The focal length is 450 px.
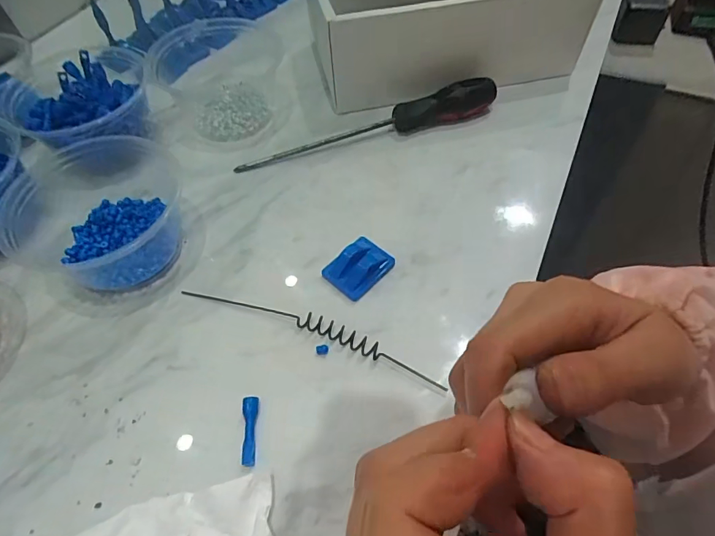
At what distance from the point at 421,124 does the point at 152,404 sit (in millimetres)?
310

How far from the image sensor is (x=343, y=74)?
38.8 cm

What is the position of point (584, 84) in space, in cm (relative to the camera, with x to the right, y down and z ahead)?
(22.4, -18.0, 44.0)

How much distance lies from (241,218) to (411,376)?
0.597ft

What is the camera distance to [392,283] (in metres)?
0.316

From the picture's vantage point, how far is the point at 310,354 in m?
0.286

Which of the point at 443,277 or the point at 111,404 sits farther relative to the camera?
the point at 443,277

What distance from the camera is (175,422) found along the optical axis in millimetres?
266

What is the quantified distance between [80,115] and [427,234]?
0.296 metres

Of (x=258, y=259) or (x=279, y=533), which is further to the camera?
(x=258, y=259)

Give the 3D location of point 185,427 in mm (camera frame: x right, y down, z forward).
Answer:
(-102, 95, 265)

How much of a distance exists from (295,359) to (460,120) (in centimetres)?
26.8

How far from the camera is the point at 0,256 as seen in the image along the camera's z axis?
0.329m

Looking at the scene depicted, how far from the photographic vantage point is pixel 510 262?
326 mm

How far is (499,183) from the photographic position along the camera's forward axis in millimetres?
373

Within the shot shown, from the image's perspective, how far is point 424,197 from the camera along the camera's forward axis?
36.4 cm

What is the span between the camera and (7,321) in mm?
302

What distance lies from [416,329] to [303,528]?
13.3 cm

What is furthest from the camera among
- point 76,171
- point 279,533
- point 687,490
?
point 76,171

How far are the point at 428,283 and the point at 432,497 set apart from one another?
0.221 metres

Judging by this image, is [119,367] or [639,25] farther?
[639,25]

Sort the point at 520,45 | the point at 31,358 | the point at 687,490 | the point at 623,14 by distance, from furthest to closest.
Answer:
1. the point at 623,14
2. the point at 520,45
3. the point at 31,358
4. the point at 687,490

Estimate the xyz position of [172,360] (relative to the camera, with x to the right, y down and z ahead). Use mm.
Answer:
(-119, 60, 287)
